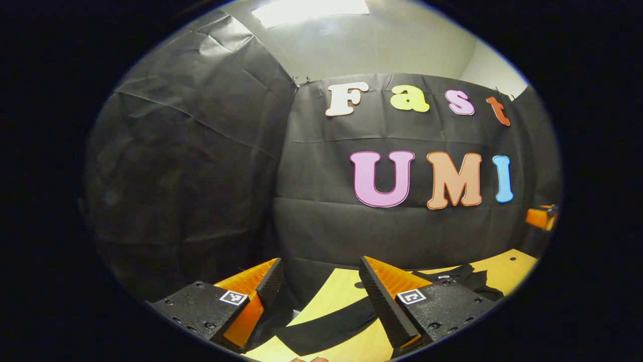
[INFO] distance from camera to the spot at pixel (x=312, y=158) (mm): 885
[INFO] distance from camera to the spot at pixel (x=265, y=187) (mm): 760
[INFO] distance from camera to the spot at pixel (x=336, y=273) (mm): 568
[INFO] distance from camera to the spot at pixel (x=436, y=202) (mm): 595
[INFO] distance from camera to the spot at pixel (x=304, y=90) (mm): 1042
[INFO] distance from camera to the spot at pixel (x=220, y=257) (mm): 422
